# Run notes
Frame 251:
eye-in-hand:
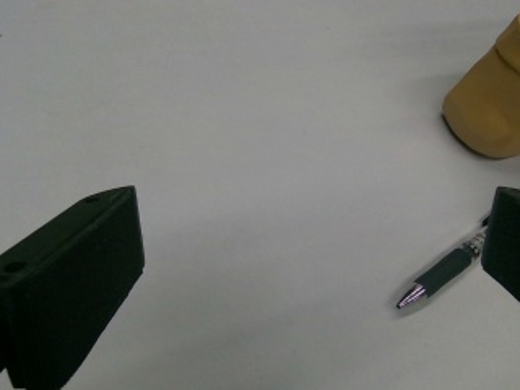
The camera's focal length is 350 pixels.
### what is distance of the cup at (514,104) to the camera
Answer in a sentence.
I'd say 8.2 inches.

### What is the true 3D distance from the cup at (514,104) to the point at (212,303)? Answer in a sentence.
It's about 8.5 inches.

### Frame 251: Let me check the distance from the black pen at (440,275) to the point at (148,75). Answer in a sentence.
My estimate is 8.6 inches.

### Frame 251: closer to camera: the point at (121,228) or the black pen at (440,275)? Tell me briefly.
Looks like the point at (121,228).

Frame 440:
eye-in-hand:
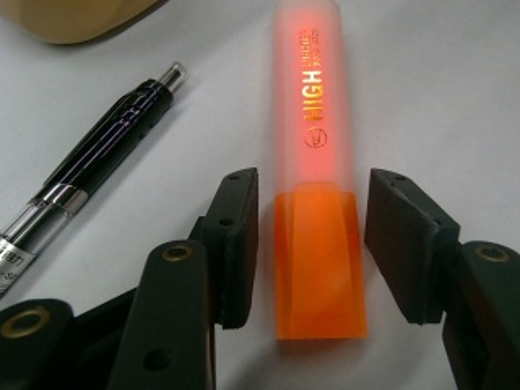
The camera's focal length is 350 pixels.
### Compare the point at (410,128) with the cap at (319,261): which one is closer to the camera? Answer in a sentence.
The cap at (319,261) is closer to the camera.

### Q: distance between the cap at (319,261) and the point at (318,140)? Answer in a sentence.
They're about 1.4 inches apart.

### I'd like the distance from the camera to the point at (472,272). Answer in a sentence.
I'd estimate 2.4 inches.

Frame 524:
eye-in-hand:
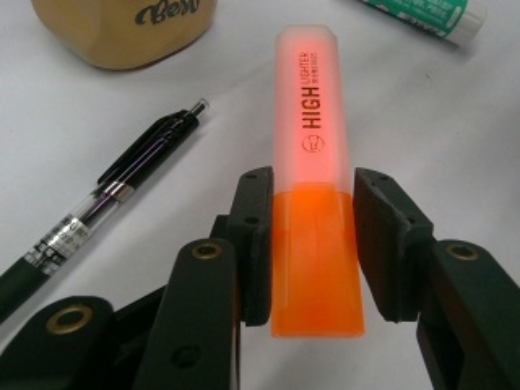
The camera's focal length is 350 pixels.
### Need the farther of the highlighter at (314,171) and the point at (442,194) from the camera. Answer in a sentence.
My answer is the point at (442,194).

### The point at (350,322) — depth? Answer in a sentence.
That's 3.1 inches.

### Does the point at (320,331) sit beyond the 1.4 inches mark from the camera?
yes

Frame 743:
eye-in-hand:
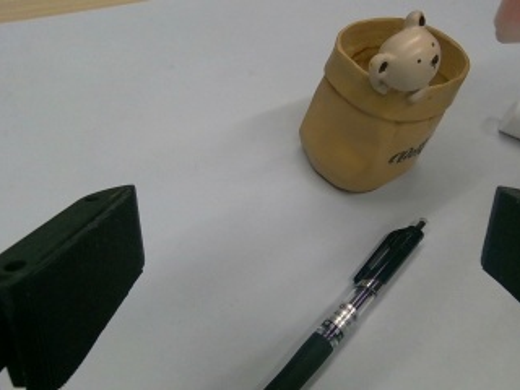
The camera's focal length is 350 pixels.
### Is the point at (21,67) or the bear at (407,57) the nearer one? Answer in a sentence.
The nearer one is the bear at (407,57).

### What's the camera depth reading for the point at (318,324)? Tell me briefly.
Looks like 6.7 inches.

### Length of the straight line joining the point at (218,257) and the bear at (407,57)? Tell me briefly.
approx 5.2 inches

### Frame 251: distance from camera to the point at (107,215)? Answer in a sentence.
The depth is 3.1 inches.

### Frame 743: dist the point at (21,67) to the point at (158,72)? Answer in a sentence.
The distance is about 3.8 inches.

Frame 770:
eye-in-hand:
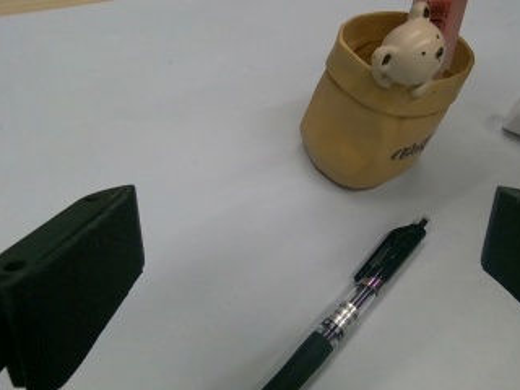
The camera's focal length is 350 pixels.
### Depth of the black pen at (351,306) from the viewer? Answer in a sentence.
I'd say 6.3 inches.

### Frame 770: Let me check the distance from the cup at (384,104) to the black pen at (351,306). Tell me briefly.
Around 3.8 inches.

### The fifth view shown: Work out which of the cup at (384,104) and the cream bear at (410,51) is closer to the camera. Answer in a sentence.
The cream bear is closest.

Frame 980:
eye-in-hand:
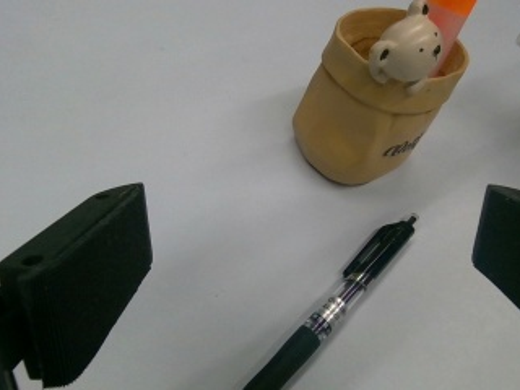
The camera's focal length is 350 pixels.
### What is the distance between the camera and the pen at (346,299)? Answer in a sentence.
The depth is 6.4 inches.

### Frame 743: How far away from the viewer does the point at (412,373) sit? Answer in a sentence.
The point at (412,373) sits about 6.2 inches away.

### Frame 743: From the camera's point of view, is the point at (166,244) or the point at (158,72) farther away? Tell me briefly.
the point at (158,72)

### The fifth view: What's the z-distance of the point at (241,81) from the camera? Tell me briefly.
About 10.8 inches from the camera.

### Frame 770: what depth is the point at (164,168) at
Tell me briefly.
About 8.6 inches.

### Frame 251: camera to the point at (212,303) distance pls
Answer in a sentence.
It's 6.5 inches away.

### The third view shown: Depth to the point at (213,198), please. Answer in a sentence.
It's roughly 6.3 inches from the lens.

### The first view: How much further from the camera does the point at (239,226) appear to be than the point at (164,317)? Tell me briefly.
1.2 inches farther.

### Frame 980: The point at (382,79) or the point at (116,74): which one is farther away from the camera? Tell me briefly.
Farther: the point at (116,74)

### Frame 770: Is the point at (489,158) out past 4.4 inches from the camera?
yes

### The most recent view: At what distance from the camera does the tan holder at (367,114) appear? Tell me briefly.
Roughly 6.8 inches from the viewpoint.

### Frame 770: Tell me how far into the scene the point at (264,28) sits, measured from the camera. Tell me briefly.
Depth: 12.8 inches.

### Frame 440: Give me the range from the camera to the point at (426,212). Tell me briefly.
Around 2.8 inches.

